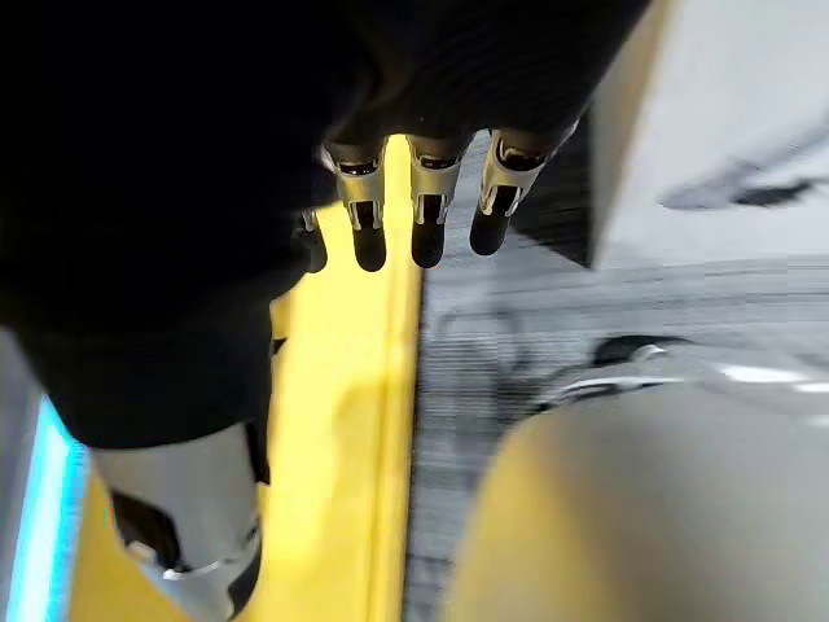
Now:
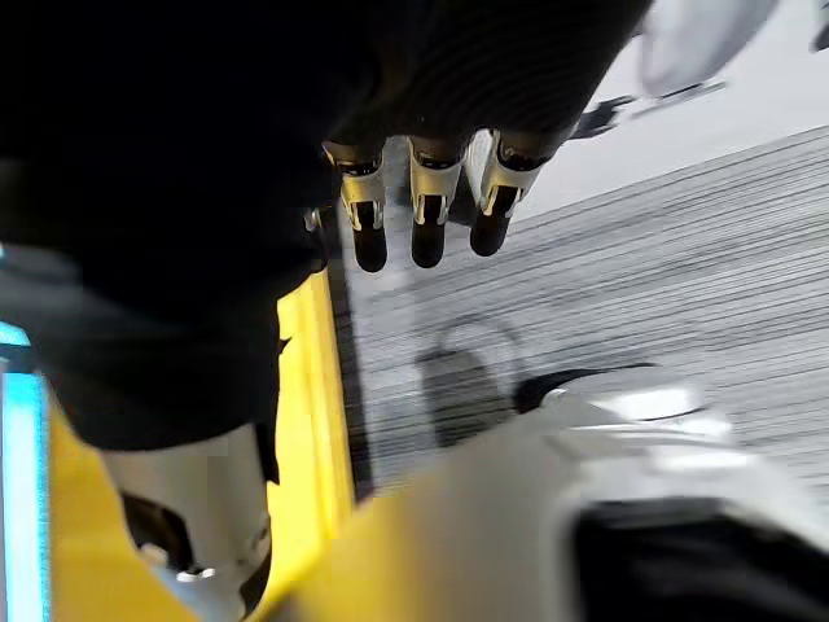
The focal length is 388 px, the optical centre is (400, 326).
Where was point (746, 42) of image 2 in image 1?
out of view
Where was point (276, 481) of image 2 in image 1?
on the gripper
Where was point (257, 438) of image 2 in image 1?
on the gripper
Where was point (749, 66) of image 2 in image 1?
out of view
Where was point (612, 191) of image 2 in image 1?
[764, 253]
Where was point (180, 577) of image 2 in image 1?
on the gripper
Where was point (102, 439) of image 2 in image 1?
on the gripper
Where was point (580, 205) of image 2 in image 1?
[723, 261]
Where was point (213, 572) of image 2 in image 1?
on the gripper
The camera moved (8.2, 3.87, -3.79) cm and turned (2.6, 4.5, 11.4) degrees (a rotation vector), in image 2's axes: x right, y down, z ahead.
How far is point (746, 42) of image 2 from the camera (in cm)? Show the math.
Same point in image 1: out of view, so can't triangulate
Depth by eye ≈ 31.3 cm
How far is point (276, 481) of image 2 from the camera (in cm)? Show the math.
Same point in image 1: it moves with the camera, so can't triangulate
Depth by eye ≈ 7.4 cm
